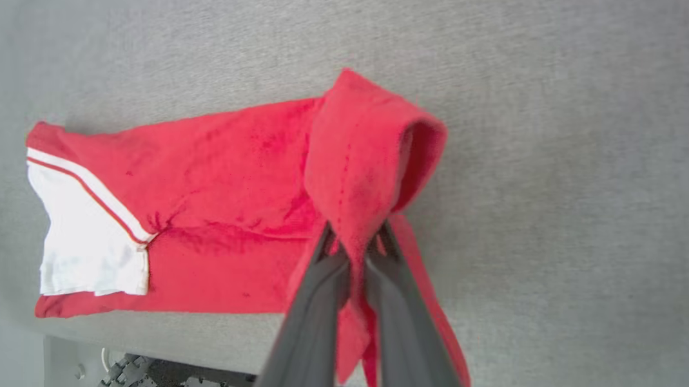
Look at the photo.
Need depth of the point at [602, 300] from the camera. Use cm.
15.0
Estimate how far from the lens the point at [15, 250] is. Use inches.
13.5
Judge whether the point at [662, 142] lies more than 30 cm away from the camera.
Nope
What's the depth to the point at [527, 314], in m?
0.163
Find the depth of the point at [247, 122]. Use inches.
8.2
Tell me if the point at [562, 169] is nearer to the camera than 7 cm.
Nope
